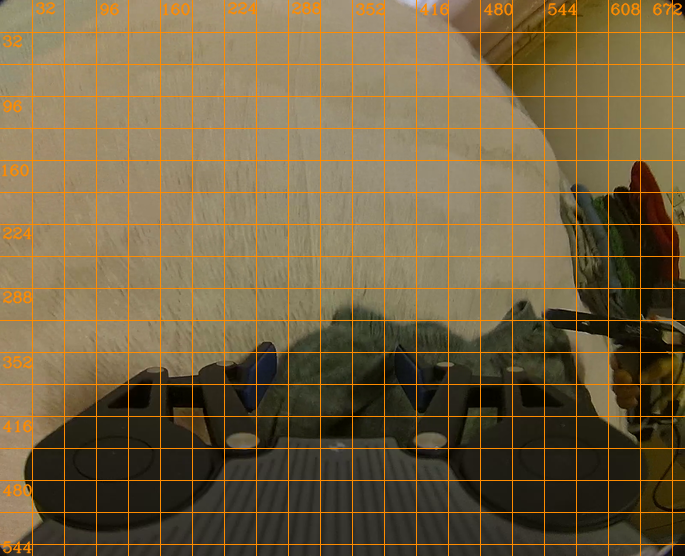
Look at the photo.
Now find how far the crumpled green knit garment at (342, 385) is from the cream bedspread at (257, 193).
About 11.5 cm.

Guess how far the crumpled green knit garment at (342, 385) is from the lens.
About 14.1 cm.

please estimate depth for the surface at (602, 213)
About 47.4 cm.

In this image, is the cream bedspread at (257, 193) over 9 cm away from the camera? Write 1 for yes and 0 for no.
1

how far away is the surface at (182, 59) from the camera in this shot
About 18.9 cm.

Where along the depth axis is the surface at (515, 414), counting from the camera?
About 6.4 cm.

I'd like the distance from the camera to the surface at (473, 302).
About 24.3 cm.

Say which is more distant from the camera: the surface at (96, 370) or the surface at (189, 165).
The surface at (189, 165).

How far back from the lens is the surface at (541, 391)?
About 7.5 cm.

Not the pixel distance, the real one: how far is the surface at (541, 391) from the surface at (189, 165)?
About 19.1 cm.

